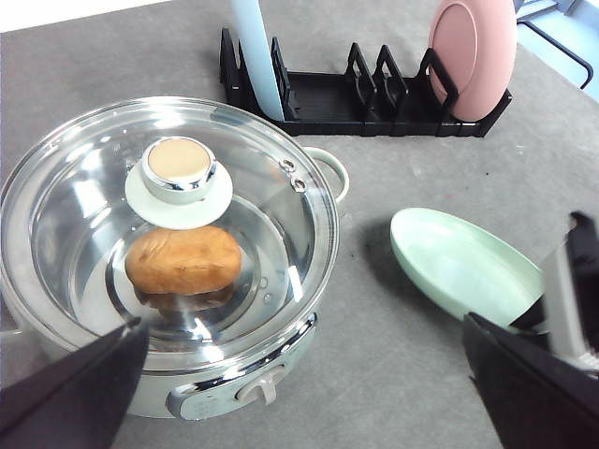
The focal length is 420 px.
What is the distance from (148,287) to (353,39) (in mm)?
604

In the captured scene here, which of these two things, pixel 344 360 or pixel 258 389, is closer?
pixel 258 389

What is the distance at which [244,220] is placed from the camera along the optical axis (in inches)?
17.60

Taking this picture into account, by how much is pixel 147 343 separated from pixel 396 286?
413mm

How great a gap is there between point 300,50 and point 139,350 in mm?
696

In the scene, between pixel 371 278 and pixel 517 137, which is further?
pixel 517 137

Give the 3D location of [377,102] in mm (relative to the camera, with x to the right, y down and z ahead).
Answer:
(101, -187, 655)

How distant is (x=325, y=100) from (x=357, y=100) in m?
0.05

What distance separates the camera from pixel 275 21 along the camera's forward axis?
75.2cm

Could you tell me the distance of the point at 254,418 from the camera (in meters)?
0.38

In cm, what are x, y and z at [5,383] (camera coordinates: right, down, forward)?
(-25.5, 13.4, 35.3)

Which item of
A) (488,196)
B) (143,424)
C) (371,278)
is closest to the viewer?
(143,424)

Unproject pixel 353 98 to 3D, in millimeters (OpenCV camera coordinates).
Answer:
(64, -193, 656)

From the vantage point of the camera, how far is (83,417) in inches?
3.20

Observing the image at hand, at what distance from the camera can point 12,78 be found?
1.782 feet

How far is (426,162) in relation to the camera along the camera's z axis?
2.045 feet

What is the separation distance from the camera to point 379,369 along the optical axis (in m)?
0.43

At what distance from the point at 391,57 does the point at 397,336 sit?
1.310 ft

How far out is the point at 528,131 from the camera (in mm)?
722

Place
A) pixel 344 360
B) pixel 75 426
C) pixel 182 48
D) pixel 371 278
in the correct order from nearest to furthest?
1. pixel 75 426
2. pixel 344 360
3. pixel 371 278
4. pixel 182 48

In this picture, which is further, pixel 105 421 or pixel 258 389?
pixel 258 389

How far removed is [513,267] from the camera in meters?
0.49

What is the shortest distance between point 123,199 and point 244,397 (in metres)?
0.21
